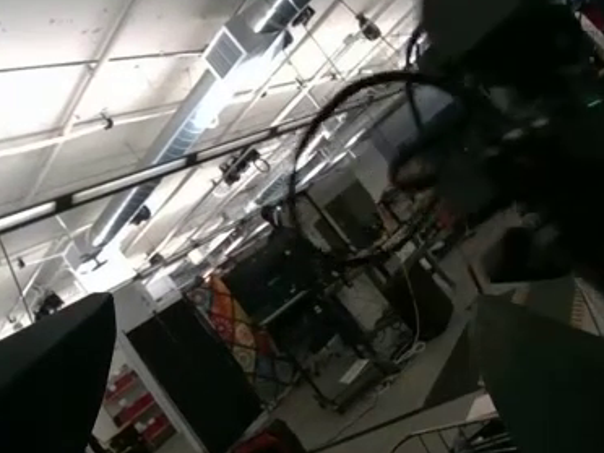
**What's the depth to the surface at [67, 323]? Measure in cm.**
8.4

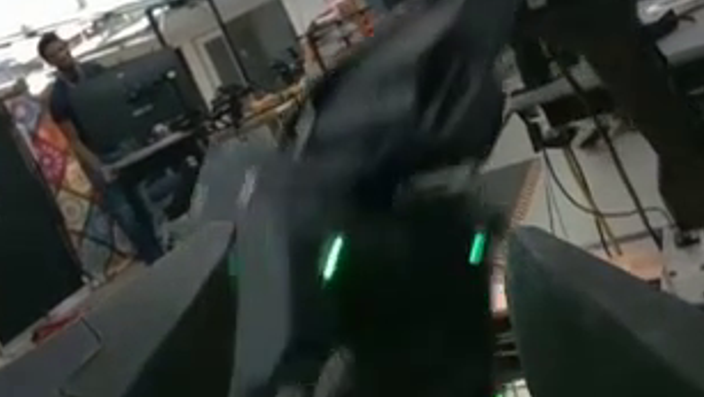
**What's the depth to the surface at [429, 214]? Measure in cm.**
27.1

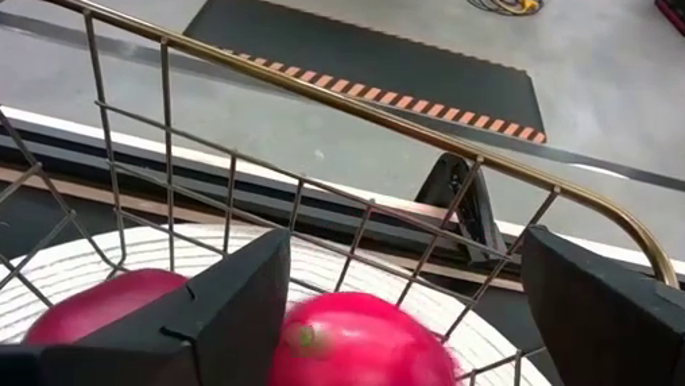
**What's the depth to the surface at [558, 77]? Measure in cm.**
209.8

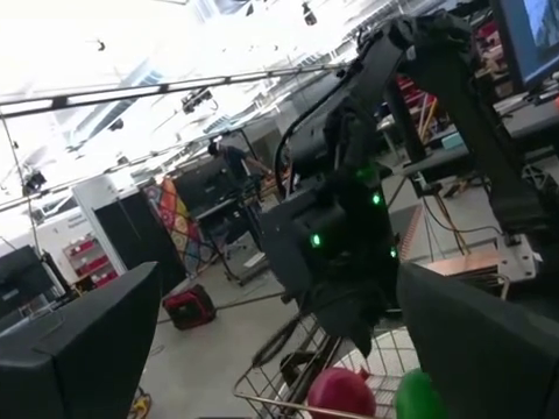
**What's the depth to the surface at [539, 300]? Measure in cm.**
55.3

